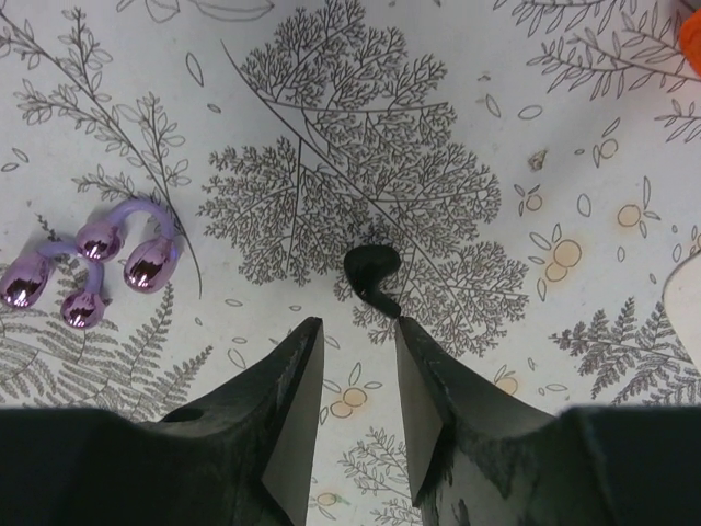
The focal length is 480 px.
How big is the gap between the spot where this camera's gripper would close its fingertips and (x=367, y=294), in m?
0.02

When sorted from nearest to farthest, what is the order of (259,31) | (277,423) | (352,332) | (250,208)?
(277,423)
(259,31)
(250,208)
(352,332)

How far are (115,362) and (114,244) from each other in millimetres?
51

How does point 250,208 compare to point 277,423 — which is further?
point 250,208

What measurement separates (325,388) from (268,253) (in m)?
0.06

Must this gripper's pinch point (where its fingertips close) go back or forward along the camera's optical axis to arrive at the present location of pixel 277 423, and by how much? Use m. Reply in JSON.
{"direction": "back", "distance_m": 0.076}

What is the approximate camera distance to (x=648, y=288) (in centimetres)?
17.4

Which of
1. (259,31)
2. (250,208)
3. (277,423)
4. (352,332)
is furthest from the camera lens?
(352,332)

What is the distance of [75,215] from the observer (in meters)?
0.15

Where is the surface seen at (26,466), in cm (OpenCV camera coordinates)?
(-2.2, 1.4, 3.2)

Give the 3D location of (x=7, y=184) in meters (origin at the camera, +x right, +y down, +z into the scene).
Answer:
(-0.103, -0.024, 0.144)

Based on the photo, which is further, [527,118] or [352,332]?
[352,332]

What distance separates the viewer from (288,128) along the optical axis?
14.3 cm

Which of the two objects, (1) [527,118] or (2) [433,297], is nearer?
(1) [527,118]

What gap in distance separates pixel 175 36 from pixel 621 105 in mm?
134

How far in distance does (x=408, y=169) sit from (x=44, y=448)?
0.429 ft

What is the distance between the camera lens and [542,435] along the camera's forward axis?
37 mm

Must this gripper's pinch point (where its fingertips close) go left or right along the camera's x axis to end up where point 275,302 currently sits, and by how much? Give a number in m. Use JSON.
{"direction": "left", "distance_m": 0.029}

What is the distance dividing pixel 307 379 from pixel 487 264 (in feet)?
0.29

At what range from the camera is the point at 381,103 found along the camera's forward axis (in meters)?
0.14

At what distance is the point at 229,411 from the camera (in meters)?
0.08

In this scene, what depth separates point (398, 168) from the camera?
0.491 ft

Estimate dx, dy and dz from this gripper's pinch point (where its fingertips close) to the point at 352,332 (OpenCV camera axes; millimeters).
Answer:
(-2, 6, 25)

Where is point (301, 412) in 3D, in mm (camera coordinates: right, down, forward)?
(-10, 31, 97)

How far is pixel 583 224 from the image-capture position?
6.36 inches

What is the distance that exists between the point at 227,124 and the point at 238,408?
9.2 centimetres

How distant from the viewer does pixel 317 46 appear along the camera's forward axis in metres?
0.13
